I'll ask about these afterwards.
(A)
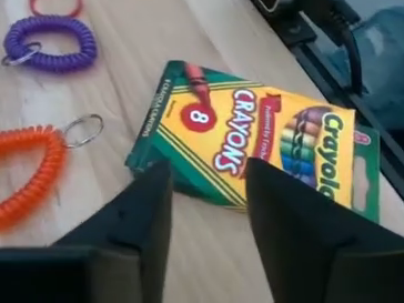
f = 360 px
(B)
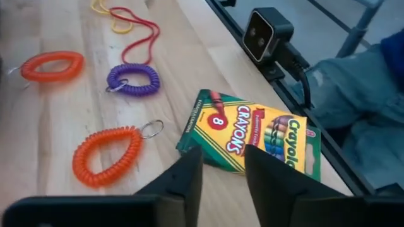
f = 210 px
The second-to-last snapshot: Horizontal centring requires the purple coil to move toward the right.
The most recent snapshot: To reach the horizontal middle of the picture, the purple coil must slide right.
